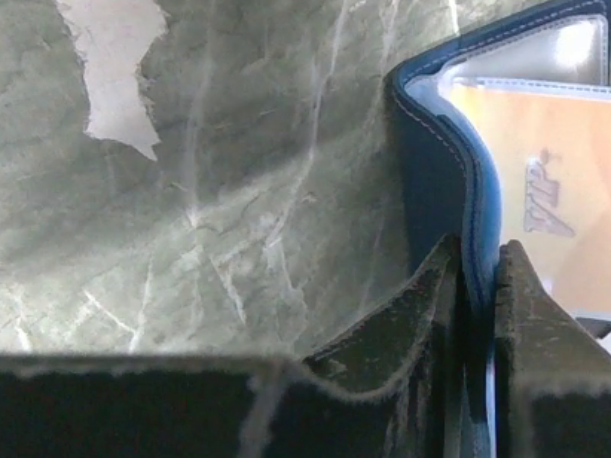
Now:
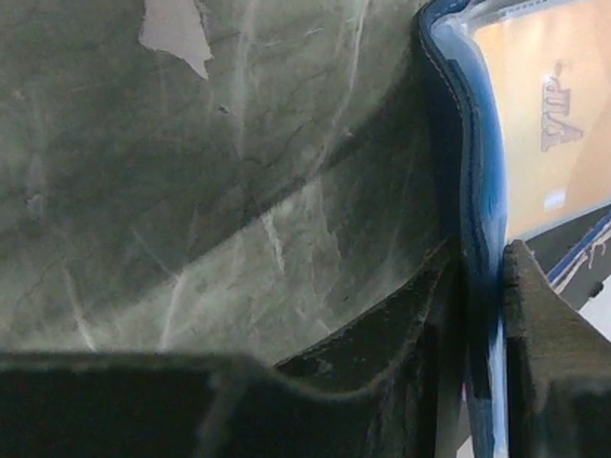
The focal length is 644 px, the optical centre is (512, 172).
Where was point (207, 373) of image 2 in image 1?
on the gripper
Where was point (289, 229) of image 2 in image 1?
[250, 286]
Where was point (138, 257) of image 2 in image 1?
[93, 316]
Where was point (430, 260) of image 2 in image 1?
on the gripper
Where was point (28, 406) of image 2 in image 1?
on the gripper
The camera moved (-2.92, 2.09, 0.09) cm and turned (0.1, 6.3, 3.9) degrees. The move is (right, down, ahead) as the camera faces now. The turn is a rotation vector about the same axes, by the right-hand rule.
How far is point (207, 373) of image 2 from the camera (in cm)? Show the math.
Match in image 1: it moves with the camera, so can't triangulate
Depth by eye ~ 3.4 cm
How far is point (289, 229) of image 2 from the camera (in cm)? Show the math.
Match in image 1: (250, 286)
Lens distortion: small
Corrected for the turn = (250, 286) rotated by (-0.1, -6.3, -3.9) degrees = (172, 314)
Parallax in x = 172 - 289 = -117 px
Pixels from centre = 172 - 512 = -340 px
Depth = (focal length * move right - pixels from centre * move ahead) / parallax = (644 * (-2.92) - (-340) * 0.09) / (-117) = (-1880.48 - (-30.6)) / (-117) = -1849.88 / (-117) = 15.8 cm
